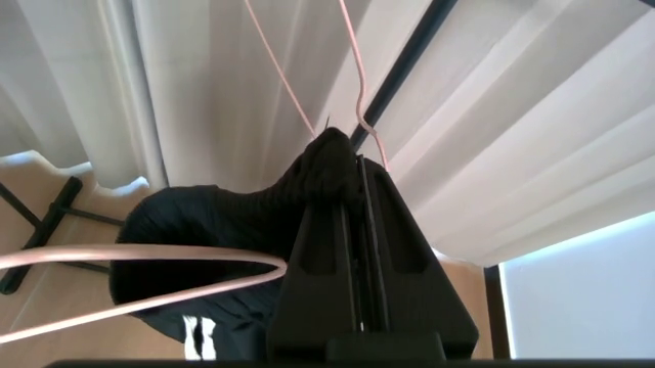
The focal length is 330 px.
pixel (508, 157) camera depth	0.830 m
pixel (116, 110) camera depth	0.920 m
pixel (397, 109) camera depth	0.766 m
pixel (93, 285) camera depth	1.076 m
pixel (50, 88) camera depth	0.862 m
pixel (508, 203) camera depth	1.023 m
